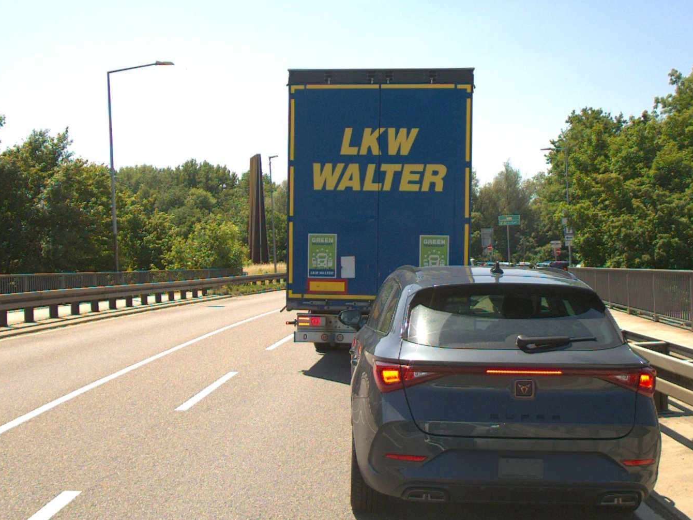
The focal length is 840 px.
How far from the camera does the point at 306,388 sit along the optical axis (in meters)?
10.1

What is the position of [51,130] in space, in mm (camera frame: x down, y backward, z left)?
(-5184, -35020, 12419)

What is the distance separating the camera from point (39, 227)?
33257mm

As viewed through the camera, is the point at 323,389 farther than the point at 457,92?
No

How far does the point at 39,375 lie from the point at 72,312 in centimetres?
1270

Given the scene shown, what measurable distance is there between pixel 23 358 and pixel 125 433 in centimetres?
630

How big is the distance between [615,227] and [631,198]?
4783mm

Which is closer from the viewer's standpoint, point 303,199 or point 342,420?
point 342,420

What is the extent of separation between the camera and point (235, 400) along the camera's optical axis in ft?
29.7

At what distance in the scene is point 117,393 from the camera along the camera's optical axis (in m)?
9.49

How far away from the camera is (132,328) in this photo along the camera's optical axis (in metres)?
18.6

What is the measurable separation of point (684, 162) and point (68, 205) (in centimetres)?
3344

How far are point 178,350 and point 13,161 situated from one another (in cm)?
1887

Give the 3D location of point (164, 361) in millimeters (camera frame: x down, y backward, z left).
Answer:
(1467, -12703, 2776)

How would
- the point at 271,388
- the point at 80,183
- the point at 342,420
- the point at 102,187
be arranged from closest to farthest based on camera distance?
the point at 342,420
the point at 271,388
the point at 80,183
the point at 102,187

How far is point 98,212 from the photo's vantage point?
32.8 meters

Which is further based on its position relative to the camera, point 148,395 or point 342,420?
point 148,395

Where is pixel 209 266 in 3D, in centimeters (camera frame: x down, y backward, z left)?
(31, -4352, 716)

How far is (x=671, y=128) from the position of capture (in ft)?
169

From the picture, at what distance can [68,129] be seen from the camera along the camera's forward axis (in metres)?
36.5

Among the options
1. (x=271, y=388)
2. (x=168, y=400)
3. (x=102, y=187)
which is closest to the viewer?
(x=168, y=400)

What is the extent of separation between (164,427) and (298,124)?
534 centimetres

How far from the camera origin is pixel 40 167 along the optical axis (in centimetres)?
3302
